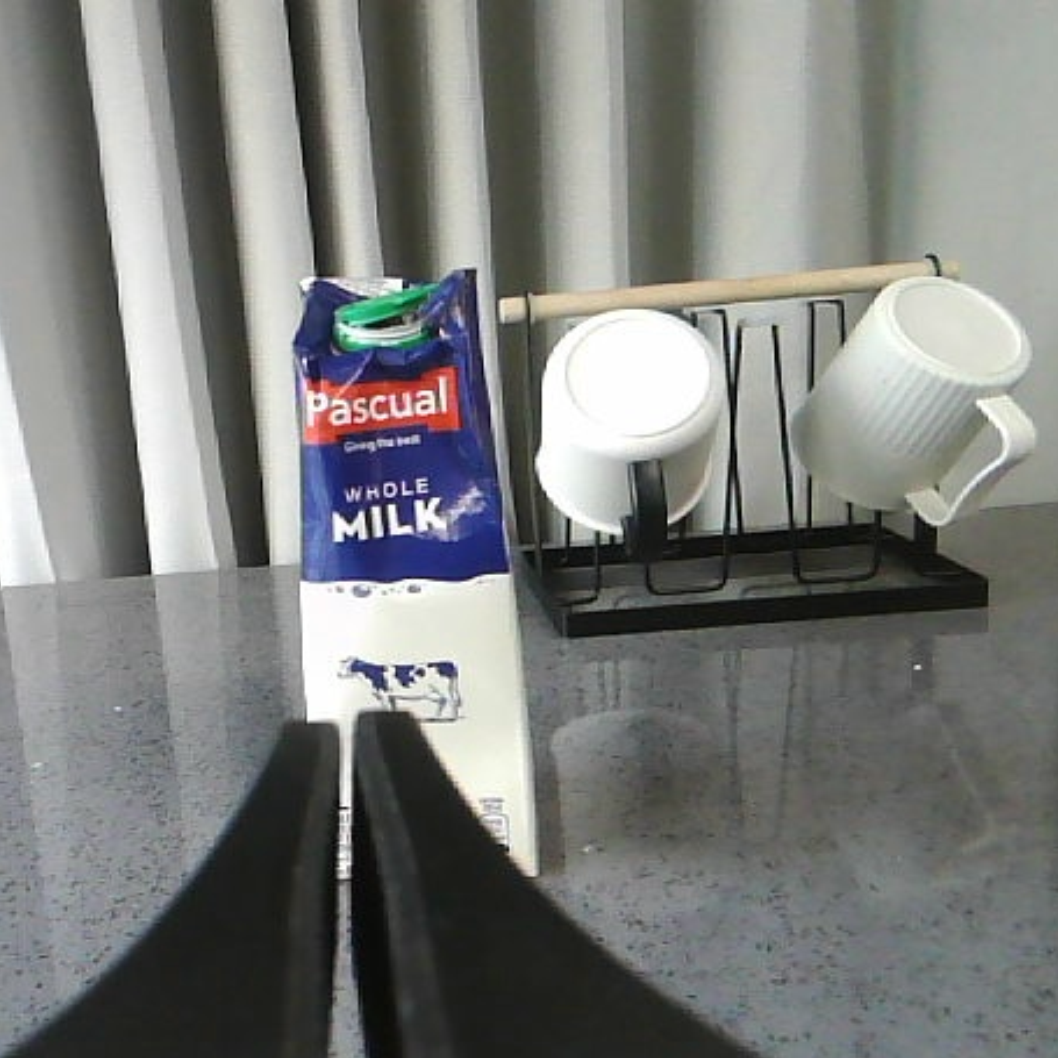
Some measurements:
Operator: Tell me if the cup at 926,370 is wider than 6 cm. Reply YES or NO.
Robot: YES.
